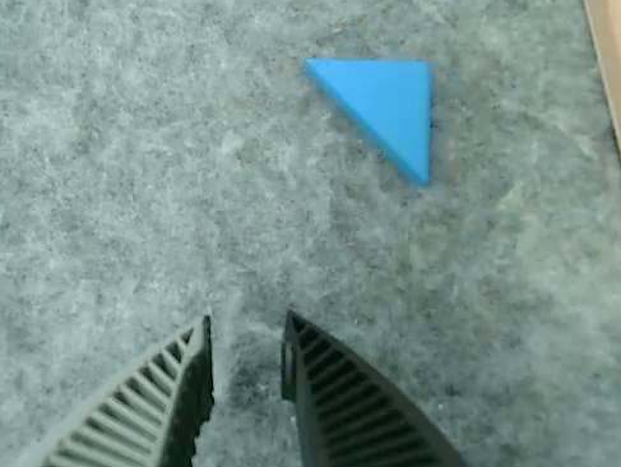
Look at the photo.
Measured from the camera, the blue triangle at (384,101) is 147 millimeters away.
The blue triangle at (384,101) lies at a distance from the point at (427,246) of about 38 millimeters.
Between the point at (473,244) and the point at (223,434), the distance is 77 millimeters.
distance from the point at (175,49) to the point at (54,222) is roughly 58 millimeters
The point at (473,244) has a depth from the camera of 147 millimeters.
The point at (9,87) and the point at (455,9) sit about 123 millimeters from each other.
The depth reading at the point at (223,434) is 132 millimeters.
